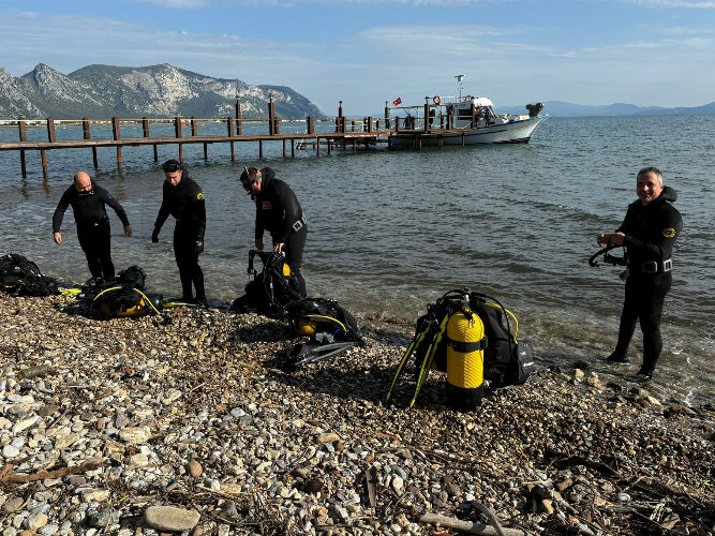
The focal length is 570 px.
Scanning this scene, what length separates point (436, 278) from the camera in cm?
1070

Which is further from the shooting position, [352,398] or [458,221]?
[458,221]

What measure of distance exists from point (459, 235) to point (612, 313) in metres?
5.94

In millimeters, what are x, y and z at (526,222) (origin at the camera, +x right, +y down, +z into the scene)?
(4643, -1252, 15898)

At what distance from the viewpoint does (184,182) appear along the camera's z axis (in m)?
7.58

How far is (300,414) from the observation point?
475 centimetres

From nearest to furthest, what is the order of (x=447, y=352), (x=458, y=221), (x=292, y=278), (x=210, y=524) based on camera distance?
(x=210, y=524), (x=447, y=352), (x=292, y=278), (x=458, y=221)

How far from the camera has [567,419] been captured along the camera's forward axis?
15.9 ft

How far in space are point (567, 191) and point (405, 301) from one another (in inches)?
596

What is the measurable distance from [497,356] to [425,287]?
17.0 ft

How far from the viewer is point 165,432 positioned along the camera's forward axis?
4.19 m

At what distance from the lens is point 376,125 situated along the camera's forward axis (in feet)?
155

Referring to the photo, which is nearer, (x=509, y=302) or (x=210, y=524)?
(x=210, y=524)

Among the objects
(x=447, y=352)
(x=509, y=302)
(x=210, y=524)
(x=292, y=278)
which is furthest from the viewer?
(x=509, y=302)

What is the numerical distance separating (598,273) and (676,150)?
1543 inches

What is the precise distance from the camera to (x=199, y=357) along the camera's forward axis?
19.7ft

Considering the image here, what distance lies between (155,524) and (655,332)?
5320 millimetres

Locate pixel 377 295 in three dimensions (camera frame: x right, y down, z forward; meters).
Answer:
(0.34, 0.46, 9.69)

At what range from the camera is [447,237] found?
46.2 ft

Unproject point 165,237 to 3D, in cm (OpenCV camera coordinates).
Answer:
(-483, -77, 1433)

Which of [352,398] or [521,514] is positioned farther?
[352,398]

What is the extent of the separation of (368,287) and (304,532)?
7.03 meters

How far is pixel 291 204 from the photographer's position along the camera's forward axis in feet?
23.6
